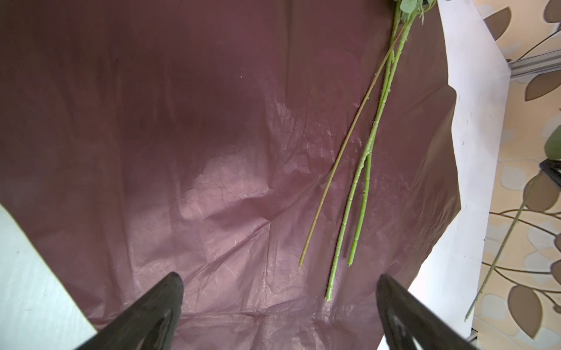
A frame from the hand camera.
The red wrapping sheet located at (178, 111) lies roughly 5.4 in from the fingertips.
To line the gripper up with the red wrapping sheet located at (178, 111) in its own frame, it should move 3.0 in to the left and 2.4 in up.
